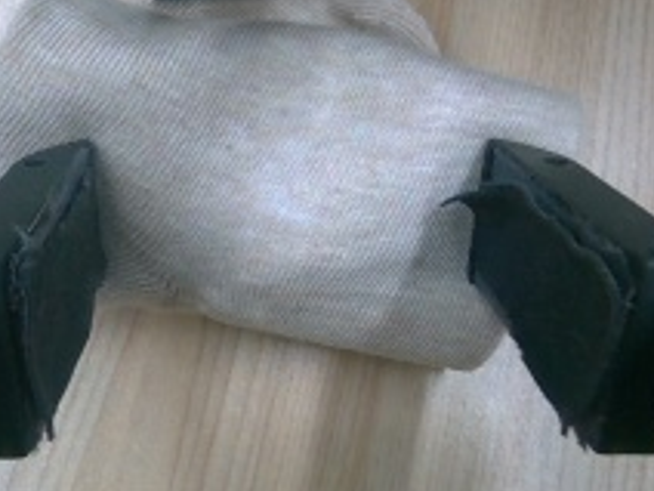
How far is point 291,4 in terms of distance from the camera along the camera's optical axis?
0.336ft

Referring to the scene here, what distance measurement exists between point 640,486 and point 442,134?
7.6cm

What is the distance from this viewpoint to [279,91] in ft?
0.315

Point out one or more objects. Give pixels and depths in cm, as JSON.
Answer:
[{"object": "pale sock", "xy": [266, 208], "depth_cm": 9.7}]

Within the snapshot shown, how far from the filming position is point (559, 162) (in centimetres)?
8.6

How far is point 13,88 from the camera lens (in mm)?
81

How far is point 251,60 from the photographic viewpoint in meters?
0.094

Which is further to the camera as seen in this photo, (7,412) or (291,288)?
(291,288)

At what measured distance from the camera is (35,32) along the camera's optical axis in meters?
0.083

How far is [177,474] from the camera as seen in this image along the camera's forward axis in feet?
0.385

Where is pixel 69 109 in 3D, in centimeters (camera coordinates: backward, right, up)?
(-8.3, -3.3, 1.8)

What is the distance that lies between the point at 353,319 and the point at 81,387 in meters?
0.051

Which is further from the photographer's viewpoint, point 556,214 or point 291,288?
point 291,288

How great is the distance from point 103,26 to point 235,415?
0.071 m

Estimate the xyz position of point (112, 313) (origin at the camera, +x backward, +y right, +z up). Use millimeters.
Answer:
(-121, -40, -13)

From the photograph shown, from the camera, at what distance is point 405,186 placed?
96mm

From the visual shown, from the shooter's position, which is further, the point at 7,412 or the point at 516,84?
the point at 516,84
